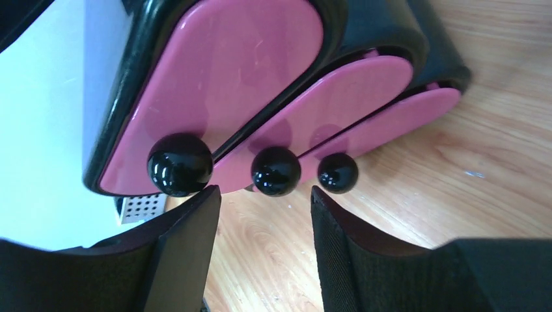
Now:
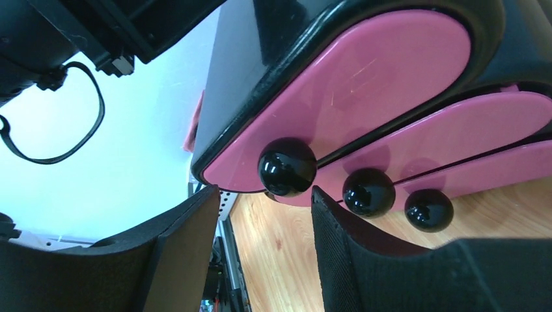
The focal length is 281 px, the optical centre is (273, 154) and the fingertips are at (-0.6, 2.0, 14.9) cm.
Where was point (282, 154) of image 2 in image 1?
[171, 153]
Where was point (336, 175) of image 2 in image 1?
[242, 159]
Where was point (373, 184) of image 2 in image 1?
[278, 162]
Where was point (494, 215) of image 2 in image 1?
[391, 165]
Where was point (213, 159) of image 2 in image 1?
[106, 166]
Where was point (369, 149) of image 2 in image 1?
[266, 128]
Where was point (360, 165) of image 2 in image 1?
[263, 145]
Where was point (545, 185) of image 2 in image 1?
[425, 131]
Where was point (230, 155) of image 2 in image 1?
[120, 161]
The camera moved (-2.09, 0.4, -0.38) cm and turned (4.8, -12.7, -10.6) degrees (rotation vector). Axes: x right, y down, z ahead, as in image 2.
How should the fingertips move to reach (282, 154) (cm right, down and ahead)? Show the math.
Same point in image 1: (171, 153)
Lens distortion: small
Without the rotation = (171, 153) rotated by (-4.8, 12.7, 10.6) degrees = (237, 164)
Shift in x = 237 − 282 = -45 px
Pixels from centre = 237 − 273 = -36 px
Depth = (focal length × move right − pixels from centre × move ahead) ÷ shift = (281 × (-2.09) − (-36) × (-0.38)) ÷ (-45) = (-587.29 − 13.68) ÷ (-45) = -600.97 ÷ (-45) = 13.4 cm
Right of the camera = (x − centre x) × depth ÷ focal length = (282 − 273) × 13.4 ÷ 281 = 0.4 cm
Down from the camera = (y − centre y) × depth ÷ focal length = (154 − 154) × 13.4 ÷ 281 = 0.0 cm
Offset = (right, down, depth) − fingertips = (0.4, 0.0, 13.4) − (-0.6, 2.0, 14.9) = (1.0, -2.0, -1.5) cm
Between the fingers? no
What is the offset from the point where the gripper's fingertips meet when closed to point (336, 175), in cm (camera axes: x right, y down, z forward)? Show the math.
Same point in image 1: (242, 159)
Lens distortion: small
Without the rotation = (242, 159) rotated by (-4.8, 12.7, 10.6) degrees = (302, 183)
Shift in x = 302 − 336 = -34 px
Pixels from centre = 302 − 273 = 29 px
Depth = (focal length × move right − pixels from centre × move ahead) ÷ shift = (281 × (-2.09) − 29 × (-0.38)) ÷ (-34) = (-587.29 − (-11.02)) ÷ (-34) = -576.27 ÷ (-34) = 16.9 cm
Right of the camera = (x − centre x) × depth ÷ focal length = (336 − 273) × 16.9 ÷ 281 = 3.8 cm
Down from the camera = (y − centre y) × depth ÷ focal length = (175 − 154) × 16.9 ÷ 281 = 1.3 cm
Offset = (right, down, depth) − fingertips = (3.8, 1.3, 16.9) − (-0.6, 2.0, 14.9) = (4.4, -0.7, 2.0) cm
Between the fingers? no
